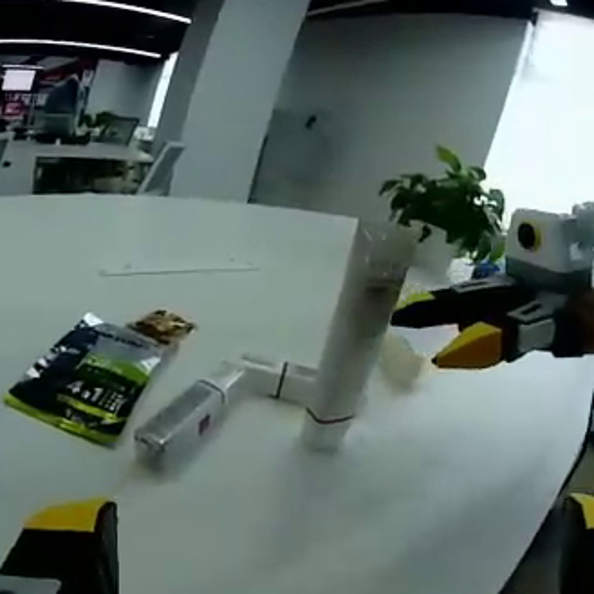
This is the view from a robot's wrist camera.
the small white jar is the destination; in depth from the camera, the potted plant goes closer
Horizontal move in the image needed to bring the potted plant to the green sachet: left.
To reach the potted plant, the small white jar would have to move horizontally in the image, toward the right.
